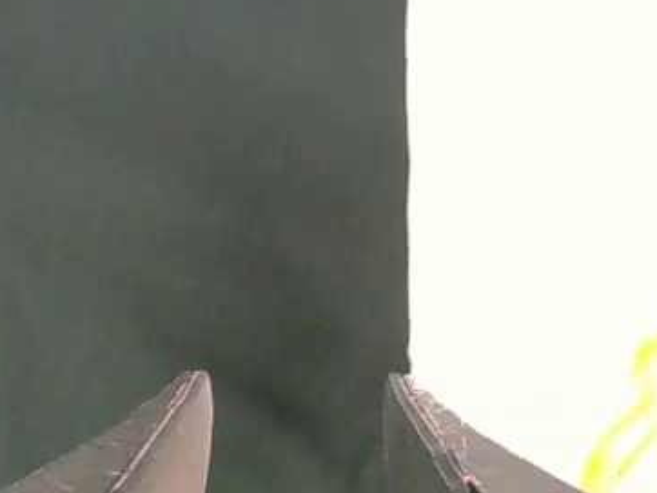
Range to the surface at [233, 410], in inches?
10.8 inches
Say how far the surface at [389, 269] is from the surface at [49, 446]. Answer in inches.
5.7 inches
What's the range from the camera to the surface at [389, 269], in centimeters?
28.8 centimeters
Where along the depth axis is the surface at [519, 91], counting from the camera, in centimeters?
29.6 centimeters
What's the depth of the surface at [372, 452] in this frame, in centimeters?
30.2 centimeters
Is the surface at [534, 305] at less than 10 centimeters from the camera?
no
